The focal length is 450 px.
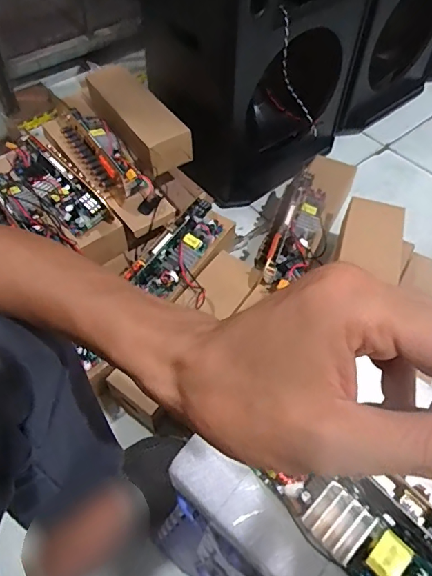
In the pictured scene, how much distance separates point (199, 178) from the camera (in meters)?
0.929

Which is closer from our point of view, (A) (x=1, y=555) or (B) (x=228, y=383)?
(B) (x=228, y=383)

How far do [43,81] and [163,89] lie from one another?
0.500 metres

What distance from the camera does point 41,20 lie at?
1.162 metres

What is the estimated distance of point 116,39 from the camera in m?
1.232

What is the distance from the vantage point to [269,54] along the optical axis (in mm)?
745

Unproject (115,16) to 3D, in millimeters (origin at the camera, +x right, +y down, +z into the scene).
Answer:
(-301, -814, 1246)

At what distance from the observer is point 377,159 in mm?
1070

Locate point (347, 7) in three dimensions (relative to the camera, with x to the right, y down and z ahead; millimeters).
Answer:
(246, -526, 803)

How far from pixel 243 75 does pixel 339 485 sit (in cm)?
65.4

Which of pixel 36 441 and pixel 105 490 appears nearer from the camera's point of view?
pixel 36 441

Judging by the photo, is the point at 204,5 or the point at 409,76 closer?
the point at 204,5

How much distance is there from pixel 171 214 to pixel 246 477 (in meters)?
0.479

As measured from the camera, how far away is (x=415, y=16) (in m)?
1.176

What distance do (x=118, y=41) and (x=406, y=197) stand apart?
0.906 meters

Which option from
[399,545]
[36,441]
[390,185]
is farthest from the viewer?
[390,185]

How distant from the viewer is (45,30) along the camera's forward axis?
118.1 cm

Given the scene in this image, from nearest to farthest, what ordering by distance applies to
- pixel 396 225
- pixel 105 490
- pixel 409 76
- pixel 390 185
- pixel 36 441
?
pixel 36 441
pixel 105 490
pixel 396 225
pixel 390 185
pixel 409 76

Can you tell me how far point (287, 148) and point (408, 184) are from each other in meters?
0.286

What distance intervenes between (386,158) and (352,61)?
0.832 ft

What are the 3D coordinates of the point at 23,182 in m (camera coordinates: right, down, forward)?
(-0.340, -0.187, 0.757)

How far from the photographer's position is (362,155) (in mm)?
1113

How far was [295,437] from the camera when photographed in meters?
0.159
